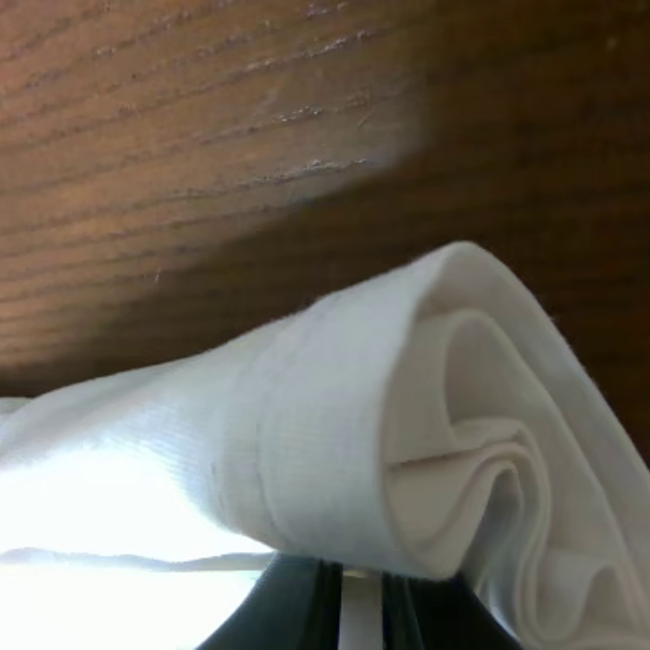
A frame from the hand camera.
(1) Determine, in the wrist camera frame, whether the TCP must shift up or down to point straight at the white cloth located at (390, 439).
Solution: up
(2) For alignment with the white cloth, what lateral step should the arm take? In centimeters, please.
Solution: right by 0.3 centimeters
(3) Please tell me the depth of the white cloth as seen from the camera. In centimeters, please.
Solution: around 5.8 centimeters
